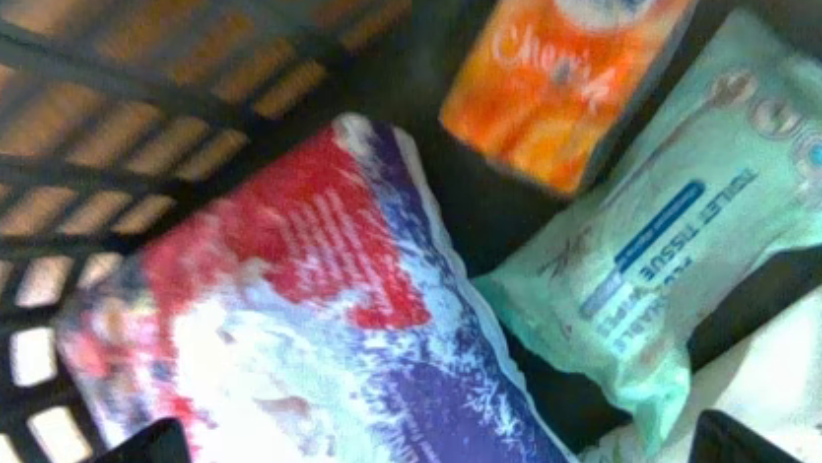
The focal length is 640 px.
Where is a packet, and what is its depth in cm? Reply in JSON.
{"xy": [572, 52], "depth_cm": 19.5}
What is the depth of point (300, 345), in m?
0.180
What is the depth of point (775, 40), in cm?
19.6
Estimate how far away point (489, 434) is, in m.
0.177
